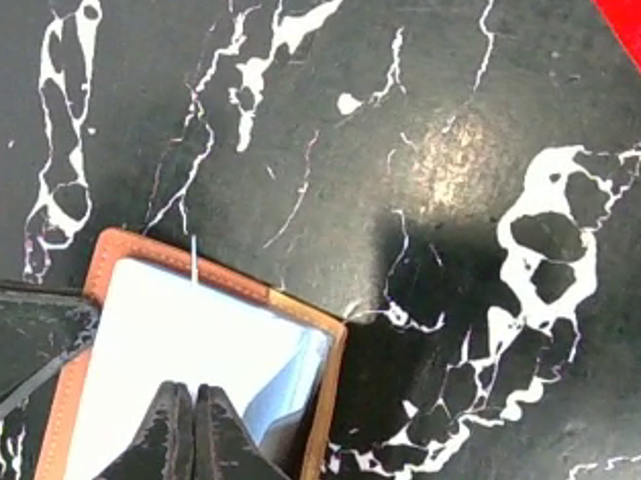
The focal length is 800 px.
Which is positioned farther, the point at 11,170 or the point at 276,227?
the point at 11,170

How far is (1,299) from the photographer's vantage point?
225mm

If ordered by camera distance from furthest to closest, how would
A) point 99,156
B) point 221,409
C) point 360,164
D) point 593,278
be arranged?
point 99,156 > point 360,164 > point 593,278 > point 221,409

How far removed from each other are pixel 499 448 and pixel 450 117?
84mm

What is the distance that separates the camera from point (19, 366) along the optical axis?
0.231 metres

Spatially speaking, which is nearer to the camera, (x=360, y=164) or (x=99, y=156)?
(x=360, y=164)

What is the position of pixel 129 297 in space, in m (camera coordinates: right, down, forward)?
(-0.058, 0.017, 0.239)

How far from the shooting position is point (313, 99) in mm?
225

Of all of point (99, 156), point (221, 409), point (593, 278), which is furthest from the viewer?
point (99, 156)

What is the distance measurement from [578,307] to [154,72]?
140 millimetres

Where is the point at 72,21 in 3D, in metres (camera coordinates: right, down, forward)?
(-0.082, -0.072, 0.262)

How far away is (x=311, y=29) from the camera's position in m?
0.224

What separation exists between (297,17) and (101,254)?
92 millimetres

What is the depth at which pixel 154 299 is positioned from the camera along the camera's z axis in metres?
0.237

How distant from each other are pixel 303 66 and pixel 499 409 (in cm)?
10.5

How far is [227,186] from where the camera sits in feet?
0.785

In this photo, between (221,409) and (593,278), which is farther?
(593,278)

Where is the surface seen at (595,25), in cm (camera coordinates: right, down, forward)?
(6.1, -4.7, 19.3)

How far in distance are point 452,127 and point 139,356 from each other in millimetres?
113

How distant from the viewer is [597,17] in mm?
192

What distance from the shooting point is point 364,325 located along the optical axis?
0.222m

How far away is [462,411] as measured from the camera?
8.33 inches

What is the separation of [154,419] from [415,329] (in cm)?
10.9
